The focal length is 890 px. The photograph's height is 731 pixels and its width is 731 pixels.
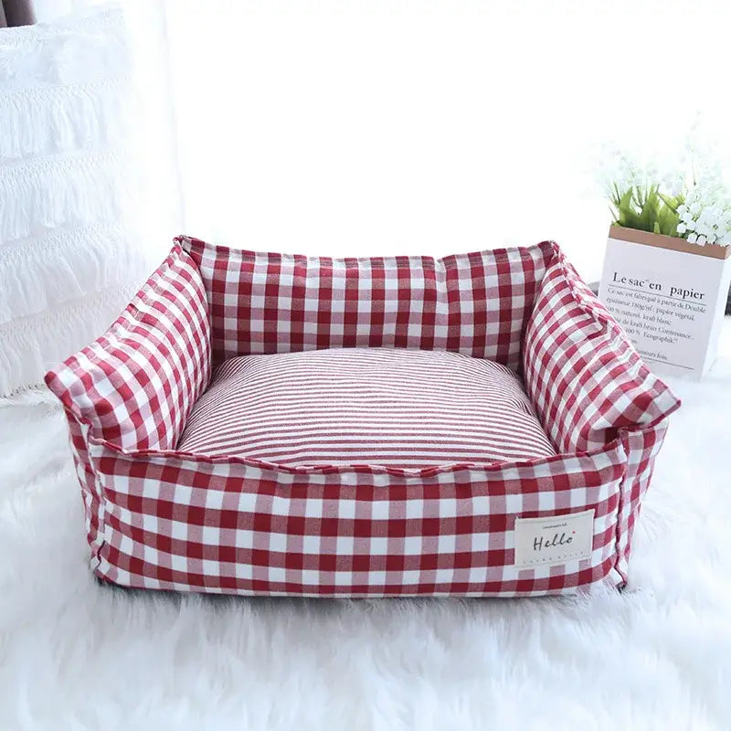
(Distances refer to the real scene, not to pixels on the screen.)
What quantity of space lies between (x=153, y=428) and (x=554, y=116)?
3.94 feet

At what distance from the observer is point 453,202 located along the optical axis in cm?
197

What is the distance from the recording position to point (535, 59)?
183cm

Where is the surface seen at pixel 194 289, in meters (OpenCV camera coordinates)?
(-0.26, -0.12, 1.35)

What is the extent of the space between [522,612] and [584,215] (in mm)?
1230

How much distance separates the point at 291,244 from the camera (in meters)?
2.01

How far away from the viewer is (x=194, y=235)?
1.98m

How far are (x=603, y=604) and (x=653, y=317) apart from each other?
76 cm

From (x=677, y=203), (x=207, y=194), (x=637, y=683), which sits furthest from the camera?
(x=207, y=194)

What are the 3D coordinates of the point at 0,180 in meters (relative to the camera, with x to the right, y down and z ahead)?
(-0.56, -0.29, 1.37)

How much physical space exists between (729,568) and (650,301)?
0.64 metres

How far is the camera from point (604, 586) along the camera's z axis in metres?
1.07

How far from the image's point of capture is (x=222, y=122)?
6.14 ft

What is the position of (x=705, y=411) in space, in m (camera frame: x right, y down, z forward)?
(0.59, 0.08, 1.54)

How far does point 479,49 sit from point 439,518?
1175 mm

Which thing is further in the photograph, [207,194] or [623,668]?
[207,194]

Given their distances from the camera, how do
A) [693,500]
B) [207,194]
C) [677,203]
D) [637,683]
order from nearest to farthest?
[637,683]
[693,500]
[677,203]
[207,194]

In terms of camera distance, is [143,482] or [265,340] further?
[265,340]

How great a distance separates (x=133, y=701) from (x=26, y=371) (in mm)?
736

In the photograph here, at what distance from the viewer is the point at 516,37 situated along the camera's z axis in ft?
5.92

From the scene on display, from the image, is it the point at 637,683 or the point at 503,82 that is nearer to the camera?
the point at 637,683

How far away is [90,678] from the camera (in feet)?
3.14

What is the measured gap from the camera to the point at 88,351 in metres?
1.07
